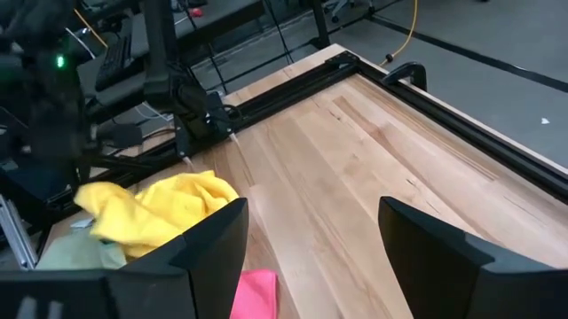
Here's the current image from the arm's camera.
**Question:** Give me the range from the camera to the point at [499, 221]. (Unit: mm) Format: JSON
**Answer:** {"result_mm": 328}

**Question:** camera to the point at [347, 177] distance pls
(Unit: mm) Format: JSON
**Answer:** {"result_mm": 442}

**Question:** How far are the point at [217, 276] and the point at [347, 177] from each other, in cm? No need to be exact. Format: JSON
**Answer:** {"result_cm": 38}

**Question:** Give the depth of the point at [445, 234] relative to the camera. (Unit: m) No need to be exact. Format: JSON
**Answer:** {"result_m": 0.07}

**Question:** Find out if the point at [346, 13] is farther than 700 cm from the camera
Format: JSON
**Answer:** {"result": false}

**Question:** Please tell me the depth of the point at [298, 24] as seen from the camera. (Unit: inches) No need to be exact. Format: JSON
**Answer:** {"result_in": 143}

